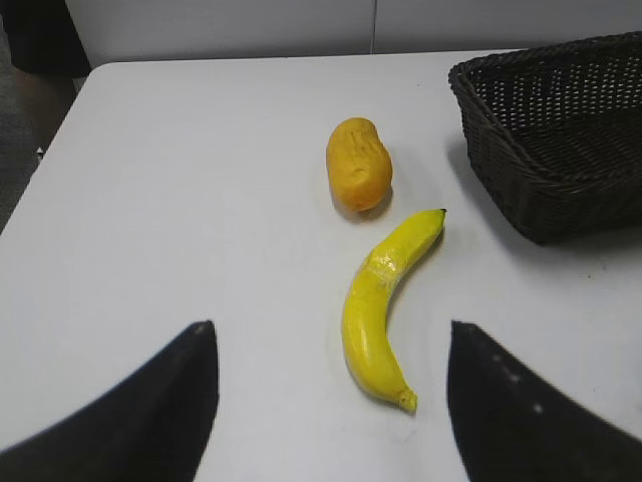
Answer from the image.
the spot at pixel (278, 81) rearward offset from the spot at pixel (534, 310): 0.251 meters
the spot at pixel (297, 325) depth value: 0.399 meters
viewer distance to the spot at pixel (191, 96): 0.636 meters
